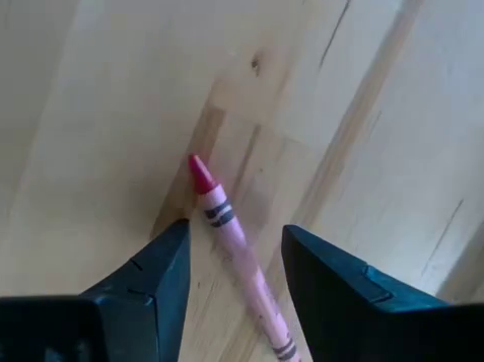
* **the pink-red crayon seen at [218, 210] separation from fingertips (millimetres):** 12
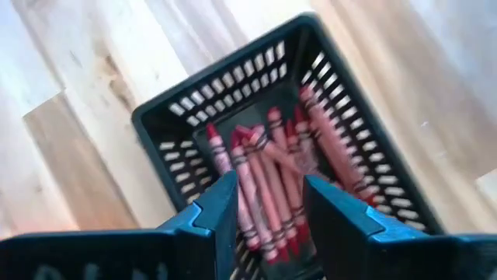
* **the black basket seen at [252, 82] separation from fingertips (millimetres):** 76
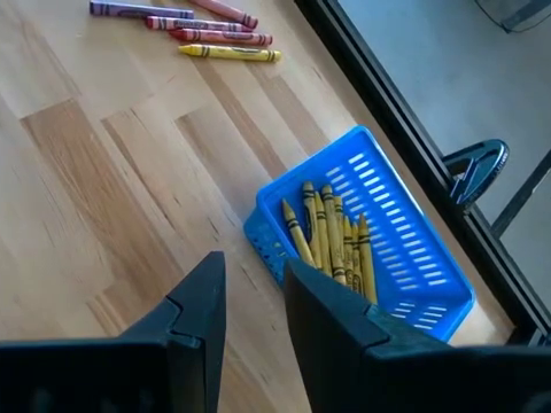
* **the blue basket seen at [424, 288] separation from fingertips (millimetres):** 235
